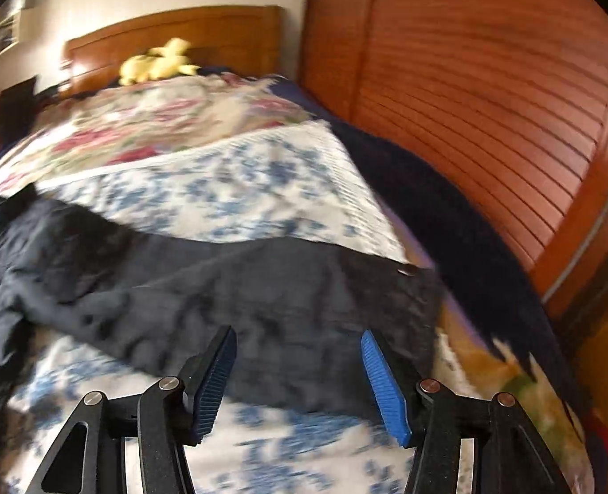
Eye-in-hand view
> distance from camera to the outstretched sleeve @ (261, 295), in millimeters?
200 mm.
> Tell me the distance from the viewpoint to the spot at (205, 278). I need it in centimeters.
21.4 cm.
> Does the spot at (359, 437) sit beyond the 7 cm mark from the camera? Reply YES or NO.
YES.
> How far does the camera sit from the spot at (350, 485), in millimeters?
102 mm.
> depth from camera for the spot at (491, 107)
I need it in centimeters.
28.0 cm.
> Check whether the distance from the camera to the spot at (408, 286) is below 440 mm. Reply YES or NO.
YES.
